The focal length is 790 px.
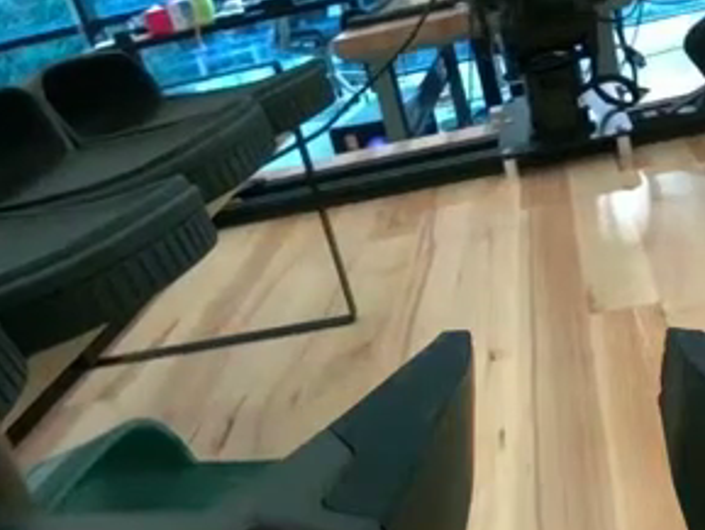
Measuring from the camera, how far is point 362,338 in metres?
0.533

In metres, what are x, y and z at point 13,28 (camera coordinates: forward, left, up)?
(4.521, 1.767, 1.264)

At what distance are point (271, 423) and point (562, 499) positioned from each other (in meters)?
0.188

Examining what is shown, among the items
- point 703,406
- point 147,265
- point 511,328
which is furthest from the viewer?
point 511,328

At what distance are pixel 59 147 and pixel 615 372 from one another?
302 millimetres

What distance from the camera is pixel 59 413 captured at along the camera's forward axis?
56.9cm

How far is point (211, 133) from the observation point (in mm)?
319

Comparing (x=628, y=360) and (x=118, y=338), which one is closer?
(x=628, y=360)

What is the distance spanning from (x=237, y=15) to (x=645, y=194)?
3.923 m

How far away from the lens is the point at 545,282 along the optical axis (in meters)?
0.526

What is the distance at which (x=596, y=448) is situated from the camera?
14.12 inches

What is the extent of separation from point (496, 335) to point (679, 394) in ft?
1.297

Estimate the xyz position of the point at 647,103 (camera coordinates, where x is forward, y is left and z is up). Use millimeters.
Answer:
(731, -287, 157)

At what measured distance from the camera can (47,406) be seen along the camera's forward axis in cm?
58.3

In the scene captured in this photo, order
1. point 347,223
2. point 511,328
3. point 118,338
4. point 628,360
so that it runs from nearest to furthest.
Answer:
point 628,360, point 511,328, point 118,338, point 347,223

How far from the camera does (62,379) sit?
620 millimetres

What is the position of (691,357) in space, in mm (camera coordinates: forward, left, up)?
(89, -40, -11)

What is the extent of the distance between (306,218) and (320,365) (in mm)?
307

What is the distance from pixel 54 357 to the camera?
24.4 centimetres

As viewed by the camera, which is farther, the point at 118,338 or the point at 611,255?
the point at 118,338

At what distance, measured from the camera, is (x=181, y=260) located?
0.803 feet

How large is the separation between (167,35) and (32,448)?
410.4 centimetres
